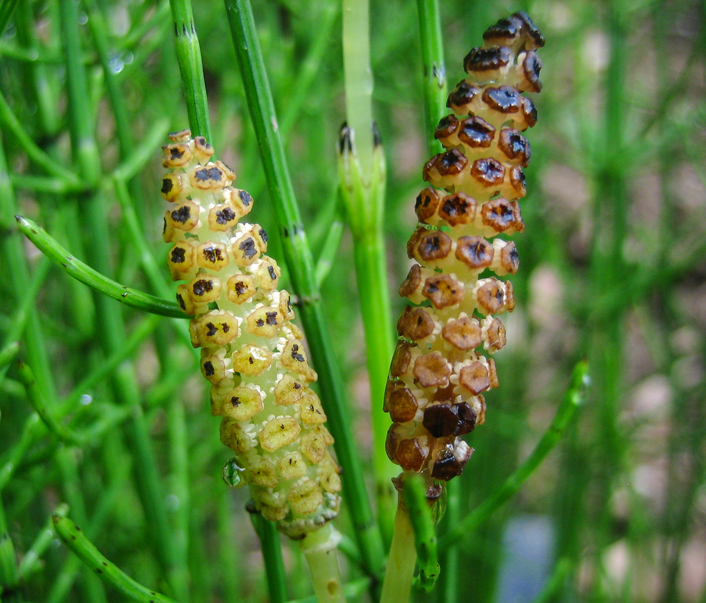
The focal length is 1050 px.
[request] From this vantage point, how far off is the green stem near (372, 301) in inches? Just the number.
[reply] 2.4
[request] Estimate the distance between the camera and the dark brown scale near (487, 58). Use inches. Just the number.
[reply] 1.9
[request] What's the range from the camera to the thin green stem near (529, 464) in inches? Just the number.
[reply] 2.3
